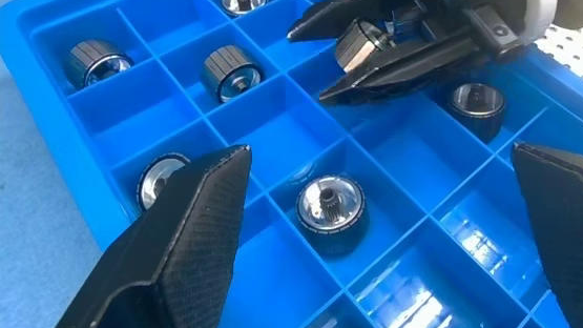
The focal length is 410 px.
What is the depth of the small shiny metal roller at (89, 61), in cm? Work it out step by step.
True span ≈ 3.3 cm
Edge pixels: (65, 72), (118, 49)
Apparent span = sqrt((118 - 65)^2 + (72 - 49)^2) = 58 px
Distance = focal length * true span / apparent span = 410 * 3.3 / 58 = 23.3 cm
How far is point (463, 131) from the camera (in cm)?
21.9
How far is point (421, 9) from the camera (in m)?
0.216
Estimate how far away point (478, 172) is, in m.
0.209
